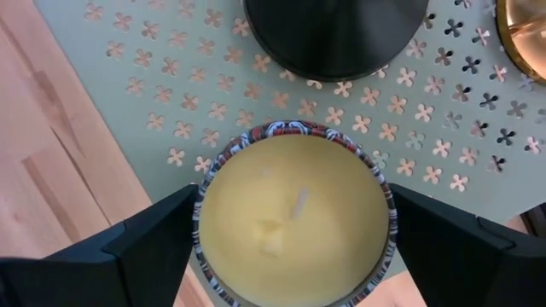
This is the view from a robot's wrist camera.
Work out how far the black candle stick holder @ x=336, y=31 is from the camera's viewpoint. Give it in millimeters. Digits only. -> 93
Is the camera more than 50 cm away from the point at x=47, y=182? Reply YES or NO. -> NO
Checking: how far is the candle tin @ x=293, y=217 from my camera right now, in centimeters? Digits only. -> 9.6
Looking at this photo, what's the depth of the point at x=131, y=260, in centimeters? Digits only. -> 6.2
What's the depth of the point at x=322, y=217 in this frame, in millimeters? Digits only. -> 96
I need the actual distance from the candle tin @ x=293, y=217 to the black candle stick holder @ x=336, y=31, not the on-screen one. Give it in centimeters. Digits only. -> 6.5
